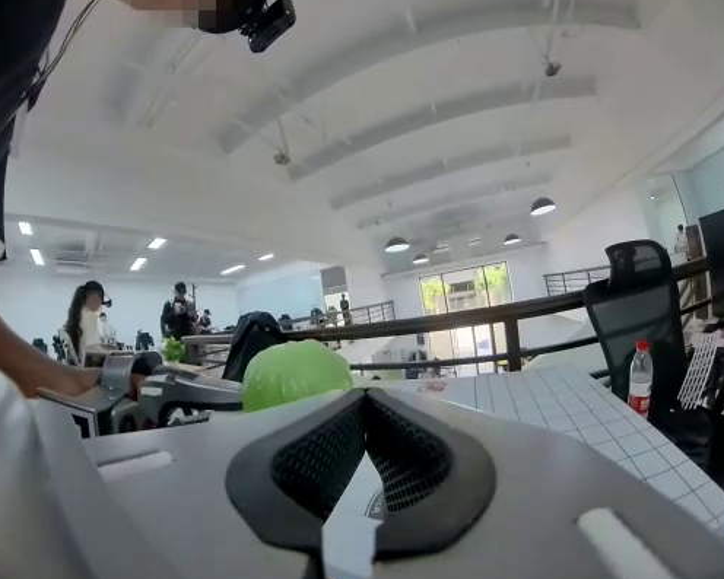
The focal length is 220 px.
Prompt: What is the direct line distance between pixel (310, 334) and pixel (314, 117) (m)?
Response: 2.85m.

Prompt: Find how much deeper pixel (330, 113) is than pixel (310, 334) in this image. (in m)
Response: 1.15m.

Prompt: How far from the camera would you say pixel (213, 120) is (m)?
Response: 1.96m.

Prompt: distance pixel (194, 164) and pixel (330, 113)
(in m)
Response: 1.91m.

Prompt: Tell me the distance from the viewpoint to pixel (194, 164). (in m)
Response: 2.18m.

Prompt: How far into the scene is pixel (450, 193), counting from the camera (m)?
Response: 4.57m.

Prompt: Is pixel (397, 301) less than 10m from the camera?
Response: Yes.

